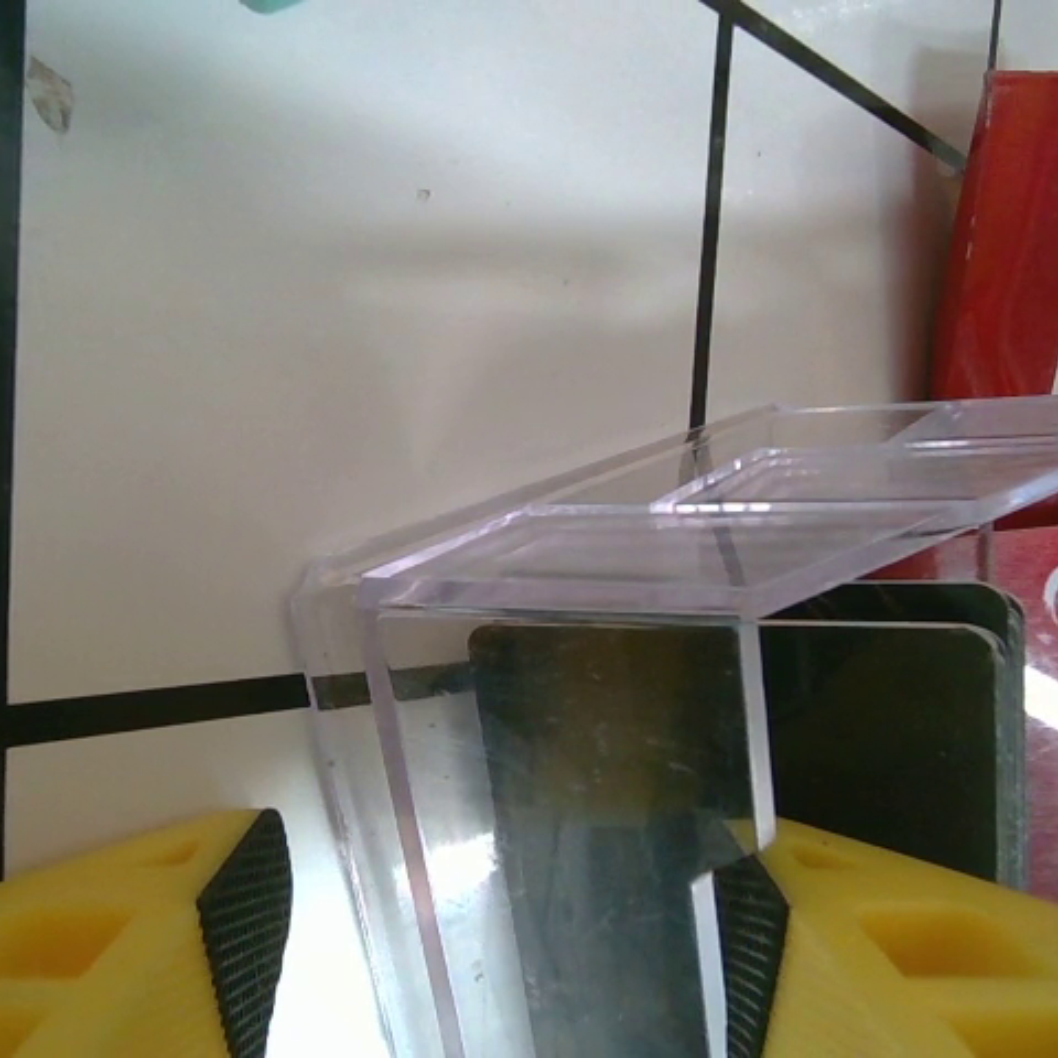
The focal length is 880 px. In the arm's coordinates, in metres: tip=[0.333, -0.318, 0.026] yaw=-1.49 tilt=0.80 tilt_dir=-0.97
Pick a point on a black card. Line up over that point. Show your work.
Black card: pixel (607, 838)
Where the gripper would land: (493, 851)
Offset right in the picture ≈ 0.004 m
Offset up in the picture ≈ 0.004 m
Picture right, in the arm's axes = (cos(yaw), sin(yaw)) = (cos(-1.49), sin(-1.49)) = (0.081, -0.997)
Picture up, in the arm's axes = (-sin(yaw), cos(yaw)) = (0.997, 0.081)
Move = offset right · picture right + offset up · picture up = 0.004 · (0.081, -0.997) + 0.004 · (0.997, 0.081) = (0.004, -0.004) m
New position = tip + move = (0.333, -0.318) + (0.004, -0.004) = (0.337, -0.322) m
Distance to move = √(0.004² + (-0.004)²) = 0.006 m
Lined up before moving (within 0.02 m)? 0.006 < 0.02, so yes
